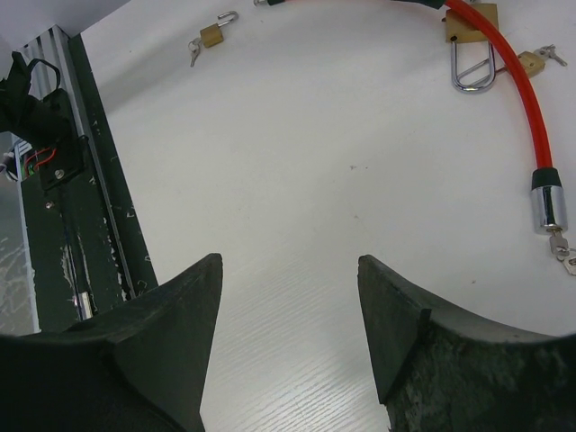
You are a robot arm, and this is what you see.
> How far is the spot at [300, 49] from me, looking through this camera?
0.497 m
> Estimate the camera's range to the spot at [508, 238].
0.332 m
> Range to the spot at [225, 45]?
0.544 m
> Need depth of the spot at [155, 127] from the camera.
0.519 m
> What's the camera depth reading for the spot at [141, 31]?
0.621 m
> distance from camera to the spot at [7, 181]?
0.563 m
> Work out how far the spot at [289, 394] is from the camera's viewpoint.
0.334 m
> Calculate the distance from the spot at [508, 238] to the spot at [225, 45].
0.473 m
